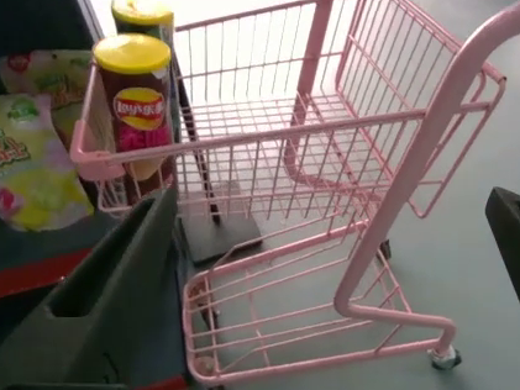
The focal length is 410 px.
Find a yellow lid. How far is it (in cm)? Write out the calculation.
Position in the image: (134, 53)
Edges: (94, 53), (169, 53)
Size in pixels = 169 - 94 = 75 px
Actual size: about 6.6 cm
Depth = focal length * actual size / size in pixels = 410 * 6.6 / 75 = 36.1 cm
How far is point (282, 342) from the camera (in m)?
1.045
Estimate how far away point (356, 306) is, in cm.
71.3
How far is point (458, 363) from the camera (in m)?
1.076
